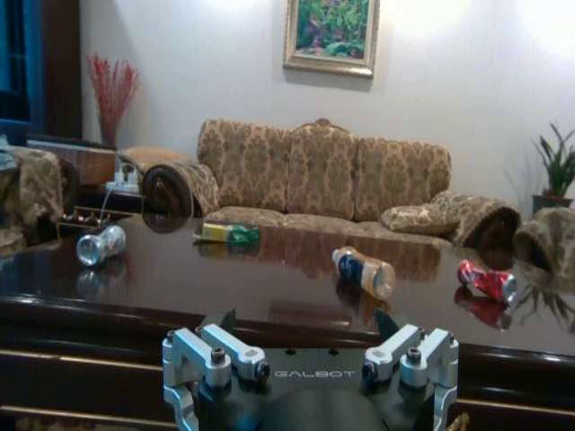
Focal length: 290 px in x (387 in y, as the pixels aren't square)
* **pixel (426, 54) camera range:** 2.55 metres
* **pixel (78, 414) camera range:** 0.60 metres
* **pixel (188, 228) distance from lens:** 1.15 metres
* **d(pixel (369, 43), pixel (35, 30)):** 2.65 metres
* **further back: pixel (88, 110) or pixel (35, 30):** pixel (88, 110)
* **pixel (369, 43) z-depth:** 2.55 metres
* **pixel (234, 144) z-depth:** 2.36 metres
